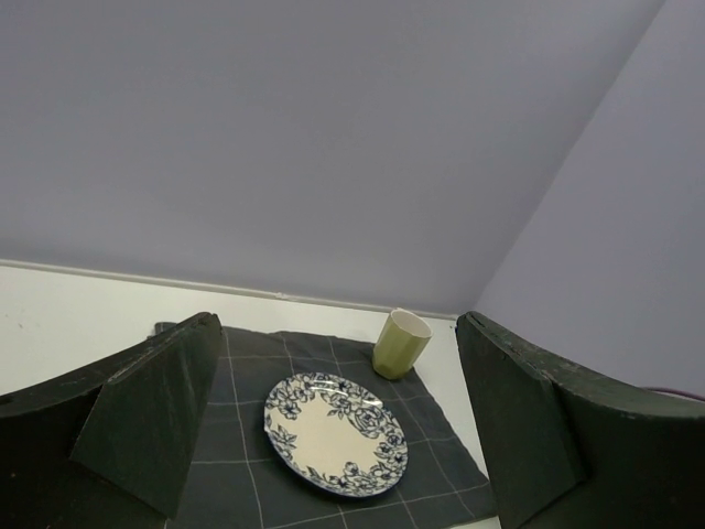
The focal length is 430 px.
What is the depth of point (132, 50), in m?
0.591
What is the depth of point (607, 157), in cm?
92.7
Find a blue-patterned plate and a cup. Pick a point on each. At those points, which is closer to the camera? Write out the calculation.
Blue-patterned plate: at (334, 432), depth ≈ 61.0 cm
Cup: at (404, 335), depth ≈ 73.8 cm
Comparison: 61.0 < 73.8
Answer: blue-patterned plate
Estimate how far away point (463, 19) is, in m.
0.746
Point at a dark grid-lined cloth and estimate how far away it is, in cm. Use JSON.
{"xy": [240, 485], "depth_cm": 48.5}
